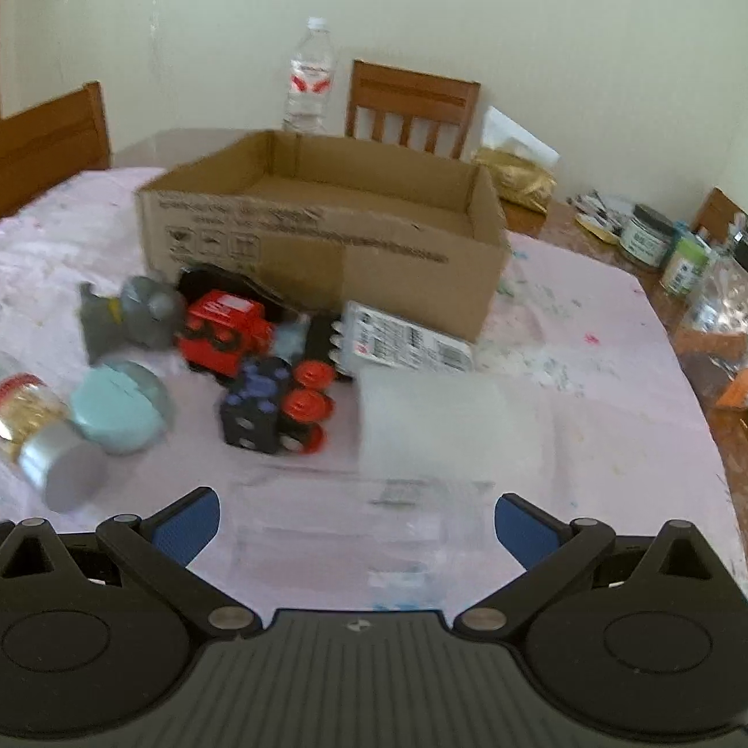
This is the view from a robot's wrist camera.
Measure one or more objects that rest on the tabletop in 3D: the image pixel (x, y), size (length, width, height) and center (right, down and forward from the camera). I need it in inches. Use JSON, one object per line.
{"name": "red and black toy", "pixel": [270, 406], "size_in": [2.0, 1.6, 1.1], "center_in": [-1.8, 0.7, 8.1]}

